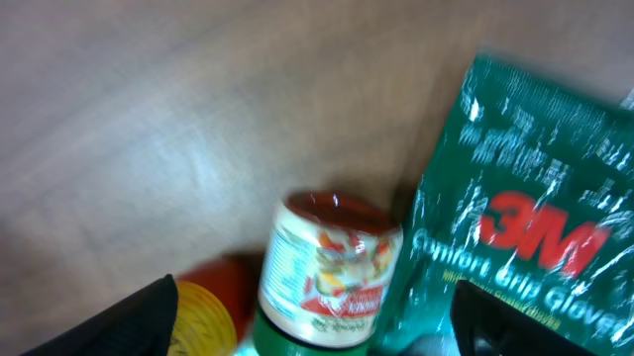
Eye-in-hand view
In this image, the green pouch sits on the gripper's right.
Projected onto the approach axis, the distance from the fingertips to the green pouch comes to 6.9 centimeters.
